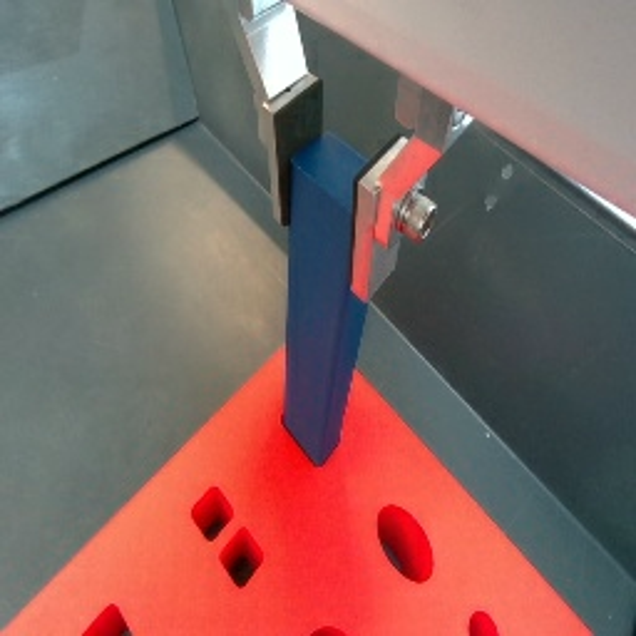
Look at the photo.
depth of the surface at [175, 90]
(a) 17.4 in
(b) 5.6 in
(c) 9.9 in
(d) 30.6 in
a
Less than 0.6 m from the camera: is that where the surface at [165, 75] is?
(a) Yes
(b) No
a
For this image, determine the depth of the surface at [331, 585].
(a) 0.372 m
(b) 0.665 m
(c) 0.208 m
c
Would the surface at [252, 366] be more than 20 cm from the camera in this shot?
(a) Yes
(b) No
a
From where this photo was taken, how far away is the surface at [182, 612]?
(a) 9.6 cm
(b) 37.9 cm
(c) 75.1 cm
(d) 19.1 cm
d
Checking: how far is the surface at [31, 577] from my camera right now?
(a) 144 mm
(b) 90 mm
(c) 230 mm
c
